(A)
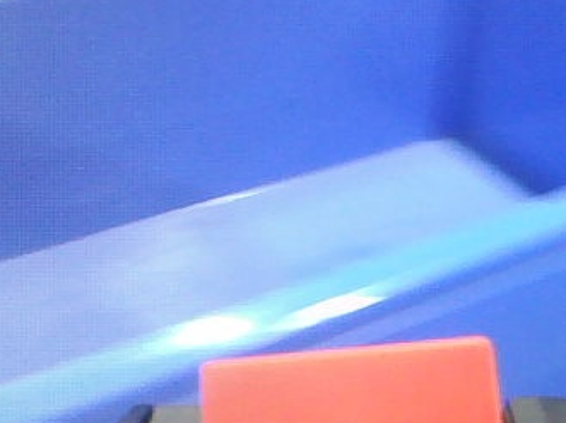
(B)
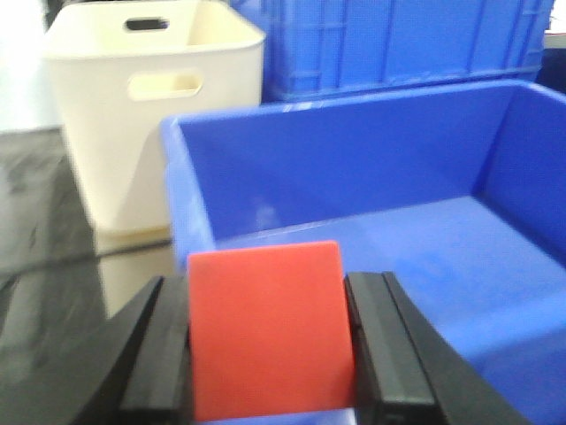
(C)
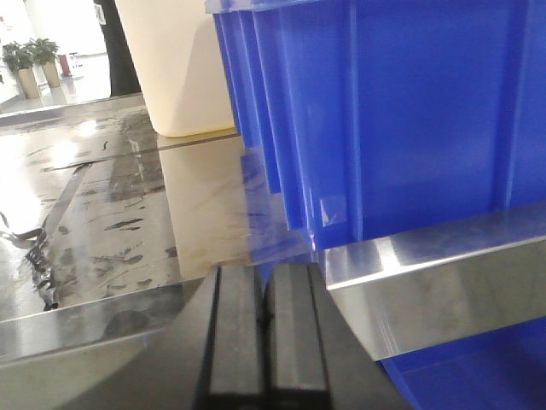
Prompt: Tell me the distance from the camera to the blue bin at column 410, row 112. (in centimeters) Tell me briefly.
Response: 24.0 cm.

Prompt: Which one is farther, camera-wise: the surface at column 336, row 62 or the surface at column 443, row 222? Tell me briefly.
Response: My answer is the surface at column 443, row 222.

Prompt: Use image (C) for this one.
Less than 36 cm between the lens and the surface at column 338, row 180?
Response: Yes

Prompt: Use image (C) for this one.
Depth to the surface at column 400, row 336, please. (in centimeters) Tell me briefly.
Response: 23.7 cm from the camera.

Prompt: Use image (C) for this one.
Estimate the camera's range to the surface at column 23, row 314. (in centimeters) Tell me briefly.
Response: Roughly 26.8 cm from the viewpoint.

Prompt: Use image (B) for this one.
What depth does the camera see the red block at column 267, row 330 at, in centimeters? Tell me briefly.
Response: Approximately 9.3 cm.

